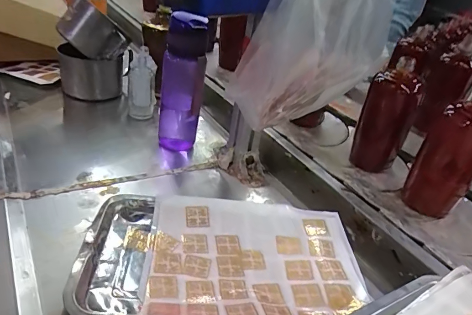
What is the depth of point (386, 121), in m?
0.572
